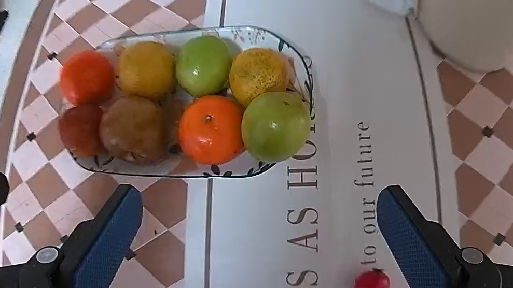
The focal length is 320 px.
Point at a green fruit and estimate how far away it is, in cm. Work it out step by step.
Location: (276, 119)
Edge pixels: (275, 91), (275, 161)
Apparent size = 161 - 91 = 70 px
Actual size ≈ 5.5 cm
Depth = focal length × actual size / apparent size = 320 × 5.5 / 70 = 25.1 cm
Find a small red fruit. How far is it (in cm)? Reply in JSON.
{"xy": [374, 283], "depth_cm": 22.6}
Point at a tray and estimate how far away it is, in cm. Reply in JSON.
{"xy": [247, 37], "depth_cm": 33.2}
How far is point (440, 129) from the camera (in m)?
0.295
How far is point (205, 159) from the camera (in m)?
0.266
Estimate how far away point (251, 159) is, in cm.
28.6
